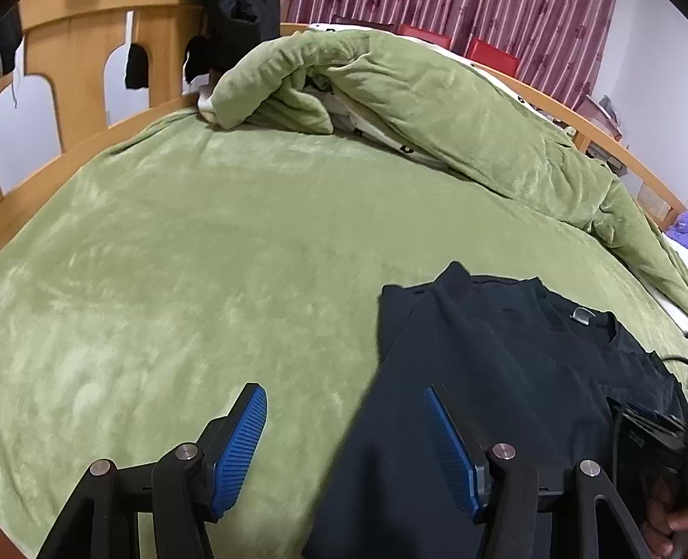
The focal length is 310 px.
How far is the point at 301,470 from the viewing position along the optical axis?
0.545 feet

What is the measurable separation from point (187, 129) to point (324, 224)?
433mm

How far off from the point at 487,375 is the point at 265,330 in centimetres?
18.0

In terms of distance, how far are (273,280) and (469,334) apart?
0.584ft

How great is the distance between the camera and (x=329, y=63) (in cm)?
50.2

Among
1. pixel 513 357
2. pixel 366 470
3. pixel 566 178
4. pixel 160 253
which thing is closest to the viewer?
pixel 366 470

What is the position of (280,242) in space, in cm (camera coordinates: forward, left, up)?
(32.5, 6.6, 3.9)

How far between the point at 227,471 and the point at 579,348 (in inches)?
14.51

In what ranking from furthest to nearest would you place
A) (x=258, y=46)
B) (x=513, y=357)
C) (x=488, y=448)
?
(x=258, y=46), (x=513, y=357), (x=488, y=448)

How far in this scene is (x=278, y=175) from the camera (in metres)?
0.44

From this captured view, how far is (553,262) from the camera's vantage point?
0.42 m

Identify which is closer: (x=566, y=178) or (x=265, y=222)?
(x=265, y=222)

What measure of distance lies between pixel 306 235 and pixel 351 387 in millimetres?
183

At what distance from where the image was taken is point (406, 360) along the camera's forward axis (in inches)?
8.78

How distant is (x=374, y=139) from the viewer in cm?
61.3

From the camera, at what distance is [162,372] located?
19.5 cm

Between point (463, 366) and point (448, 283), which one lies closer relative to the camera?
point (463, 366)

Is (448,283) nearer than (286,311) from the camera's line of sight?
No

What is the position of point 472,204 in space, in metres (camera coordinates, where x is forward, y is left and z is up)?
(0.498, -0.218, 0.132)

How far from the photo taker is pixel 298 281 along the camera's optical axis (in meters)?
0.29

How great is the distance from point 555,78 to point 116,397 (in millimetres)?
2745

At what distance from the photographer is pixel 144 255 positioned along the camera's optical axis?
279 mm

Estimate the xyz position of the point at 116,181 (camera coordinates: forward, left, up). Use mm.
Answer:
(375, 347, 160)
